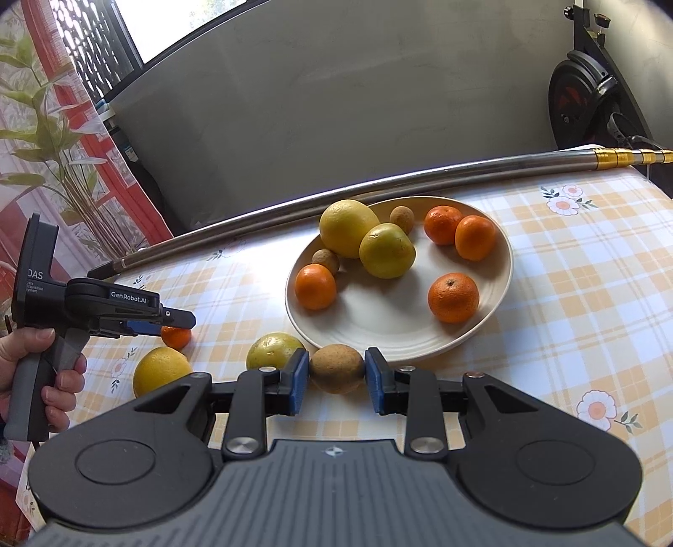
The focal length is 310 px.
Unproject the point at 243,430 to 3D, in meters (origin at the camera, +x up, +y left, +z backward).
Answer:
(-0.034, 0.020, -0.063)

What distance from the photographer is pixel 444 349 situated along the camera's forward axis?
18.3 centimetres

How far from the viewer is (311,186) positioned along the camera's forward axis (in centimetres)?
146.1

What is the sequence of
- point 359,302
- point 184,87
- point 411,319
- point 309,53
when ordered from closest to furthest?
point 411,319 < point 359,302 < point 309,53 < point 184,87

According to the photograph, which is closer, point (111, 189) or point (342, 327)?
point (342, 327)

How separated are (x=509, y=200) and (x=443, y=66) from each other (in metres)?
1.055

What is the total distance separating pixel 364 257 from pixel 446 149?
1.227 m

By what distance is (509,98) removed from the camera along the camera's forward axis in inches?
40.12

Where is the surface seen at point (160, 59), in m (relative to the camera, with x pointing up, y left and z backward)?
(1.081, 0.863, -1.092)

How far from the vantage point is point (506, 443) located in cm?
5.2

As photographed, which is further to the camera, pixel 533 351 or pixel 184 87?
pixel 184 87

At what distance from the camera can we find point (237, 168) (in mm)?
1421

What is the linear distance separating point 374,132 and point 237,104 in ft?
2.035

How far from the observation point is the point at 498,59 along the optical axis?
0.914 m

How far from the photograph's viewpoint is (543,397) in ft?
0.512

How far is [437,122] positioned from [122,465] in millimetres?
1406

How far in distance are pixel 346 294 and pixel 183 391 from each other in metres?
0.210

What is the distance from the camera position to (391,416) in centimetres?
19.0

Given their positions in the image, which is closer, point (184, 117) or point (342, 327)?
point (342, 327)

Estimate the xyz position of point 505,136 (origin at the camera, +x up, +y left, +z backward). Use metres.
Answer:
(0.630, -0.763, -1.142)

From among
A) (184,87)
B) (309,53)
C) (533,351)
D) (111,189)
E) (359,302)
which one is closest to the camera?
(533,351)

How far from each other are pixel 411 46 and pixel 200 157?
1103 mm

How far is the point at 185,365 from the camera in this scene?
0.247 m
